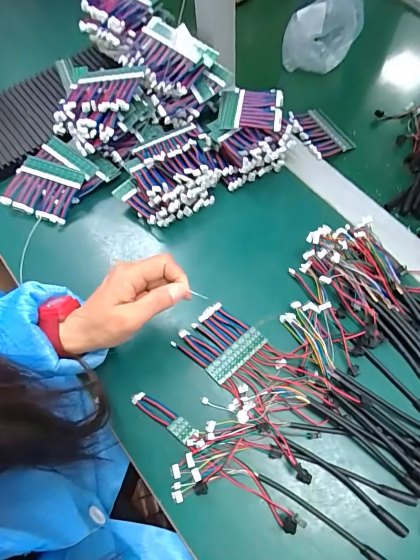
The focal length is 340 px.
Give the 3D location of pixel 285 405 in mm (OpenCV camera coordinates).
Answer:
(82, 138, 348)

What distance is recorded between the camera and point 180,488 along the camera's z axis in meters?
0.317

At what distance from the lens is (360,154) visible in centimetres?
56.0

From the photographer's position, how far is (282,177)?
0.516 m

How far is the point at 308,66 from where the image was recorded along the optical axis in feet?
2.130

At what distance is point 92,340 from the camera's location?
1.048 feet

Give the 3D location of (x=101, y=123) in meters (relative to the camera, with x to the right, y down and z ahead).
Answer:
(-0.139, -0.196, 0.492)

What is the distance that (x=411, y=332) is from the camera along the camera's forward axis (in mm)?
381

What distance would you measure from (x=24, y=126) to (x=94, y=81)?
0.145 metres

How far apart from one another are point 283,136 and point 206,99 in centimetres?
12.4

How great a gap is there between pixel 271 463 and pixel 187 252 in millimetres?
289

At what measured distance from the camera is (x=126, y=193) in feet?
1.621

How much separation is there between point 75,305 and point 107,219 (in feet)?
0.612

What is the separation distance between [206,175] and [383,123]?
0.326m

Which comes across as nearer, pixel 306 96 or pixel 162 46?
pixel 162 46

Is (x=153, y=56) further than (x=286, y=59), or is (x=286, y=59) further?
(x=286, y=59)

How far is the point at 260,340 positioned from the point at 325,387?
9.0 centimetres

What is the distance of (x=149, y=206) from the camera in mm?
475

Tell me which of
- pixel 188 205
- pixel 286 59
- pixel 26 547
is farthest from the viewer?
pixel 286 59

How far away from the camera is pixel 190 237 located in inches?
19.28

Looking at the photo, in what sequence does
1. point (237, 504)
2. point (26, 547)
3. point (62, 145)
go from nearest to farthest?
point (26, 547) → point (237, 504) → point (62, 145)

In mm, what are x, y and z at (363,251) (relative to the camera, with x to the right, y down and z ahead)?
(193, -31, 429)

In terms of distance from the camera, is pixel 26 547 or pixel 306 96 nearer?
pixel 26 547
